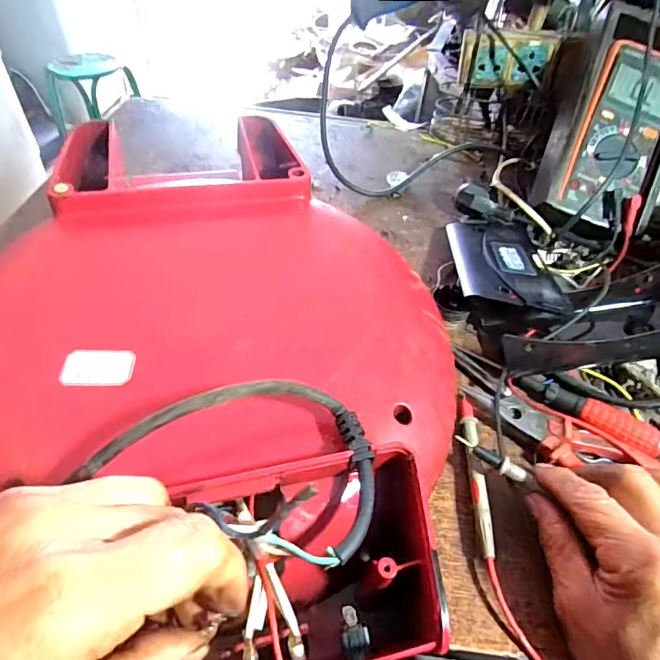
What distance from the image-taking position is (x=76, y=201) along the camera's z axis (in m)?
0.347

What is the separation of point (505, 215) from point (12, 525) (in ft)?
1.597

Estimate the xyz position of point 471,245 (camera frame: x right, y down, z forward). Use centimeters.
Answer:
(13.0, -7.7, 44.7)

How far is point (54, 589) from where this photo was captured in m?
0.126

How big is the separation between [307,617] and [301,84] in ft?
9.224

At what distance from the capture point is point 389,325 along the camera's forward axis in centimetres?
31.0

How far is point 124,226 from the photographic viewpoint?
1.165 feet

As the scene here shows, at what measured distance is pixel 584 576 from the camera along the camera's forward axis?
0.250 meters

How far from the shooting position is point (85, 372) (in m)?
0.270

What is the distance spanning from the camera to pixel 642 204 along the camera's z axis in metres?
0.470

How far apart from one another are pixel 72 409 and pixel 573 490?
27.2 cm

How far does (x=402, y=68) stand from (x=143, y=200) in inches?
67.57

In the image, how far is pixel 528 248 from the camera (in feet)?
1.501

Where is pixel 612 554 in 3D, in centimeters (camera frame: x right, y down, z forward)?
(13.4, 10.6, 23.0)

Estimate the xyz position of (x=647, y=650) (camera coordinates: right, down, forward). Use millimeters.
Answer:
(140, 141, 214)

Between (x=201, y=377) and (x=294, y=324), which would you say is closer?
(x=201, y=377)

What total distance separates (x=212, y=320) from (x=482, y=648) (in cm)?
23.9

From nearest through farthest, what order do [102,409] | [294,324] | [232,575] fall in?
[232,575]
[102,409]
[294,324]

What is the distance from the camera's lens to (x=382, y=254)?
0.363 meters

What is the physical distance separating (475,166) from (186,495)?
0.535m

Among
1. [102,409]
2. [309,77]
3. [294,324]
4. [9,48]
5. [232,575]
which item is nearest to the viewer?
[232,575]

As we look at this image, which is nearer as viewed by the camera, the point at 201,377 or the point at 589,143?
the point at 201,377

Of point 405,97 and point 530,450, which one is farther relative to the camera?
point 405,97
